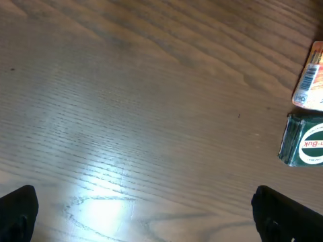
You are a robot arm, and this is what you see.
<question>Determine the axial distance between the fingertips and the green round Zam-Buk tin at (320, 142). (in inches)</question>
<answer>6.1 in</answer>
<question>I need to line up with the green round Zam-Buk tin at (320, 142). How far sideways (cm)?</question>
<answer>right: 21.7 cm</answer>
